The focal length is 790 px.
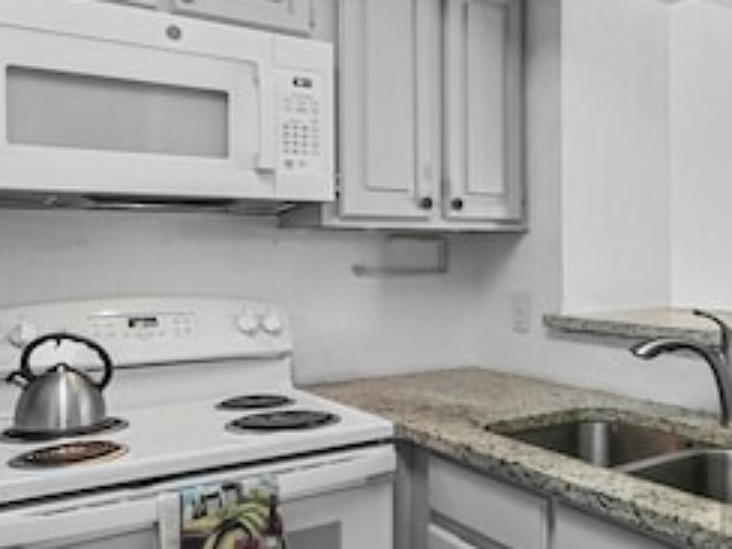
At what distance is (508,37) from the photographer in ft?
8.10

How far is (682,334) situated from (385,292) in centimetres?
103

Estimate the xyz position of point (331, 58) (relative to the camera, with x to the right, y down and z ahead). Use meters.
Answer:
(-0.06, -0.55, 2.05)

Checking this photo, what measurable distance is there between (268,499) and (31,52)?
101 cm

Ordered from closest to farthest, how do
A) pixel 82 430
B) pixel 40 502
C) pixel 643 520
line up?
pixel 643 520, pixel 40 502, pixel 82 430

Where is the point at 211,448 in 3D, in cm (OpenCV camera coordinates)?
(-27, 34, 164)

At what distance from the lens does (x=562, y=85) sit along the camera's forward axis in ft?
7.69

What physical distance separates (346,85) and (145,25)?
0.52 m

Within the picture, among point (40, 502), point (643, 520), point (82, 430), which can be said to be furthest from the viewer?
point (82, 430)

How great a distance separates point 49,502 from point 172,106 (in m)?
0.88

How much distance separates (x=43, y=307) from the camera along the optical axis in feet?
6.79

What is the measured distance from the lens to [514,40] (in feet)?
8.13

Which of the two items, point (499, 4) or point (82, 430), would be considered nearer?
point (82, 430)

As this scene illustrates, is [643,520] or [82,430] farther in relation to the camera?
[82,430]

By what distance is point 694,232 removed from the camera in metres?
3.17

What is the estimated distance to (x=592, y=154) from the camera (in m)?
2.40

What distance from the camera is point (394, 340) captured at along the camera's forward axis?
260cm

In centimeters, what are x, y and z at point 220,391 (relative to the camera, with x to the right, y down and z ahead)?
(-34, 30, 219)

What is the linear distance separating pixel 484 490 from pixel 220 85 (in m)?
1.09

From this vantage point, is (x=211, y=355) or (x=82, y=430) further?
(x=211, y=355)

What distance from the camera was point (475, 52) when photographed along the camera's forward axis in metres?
2.39

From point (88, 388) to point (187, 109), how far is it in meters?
0.65

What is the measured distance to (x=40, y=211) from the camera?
2.16 m
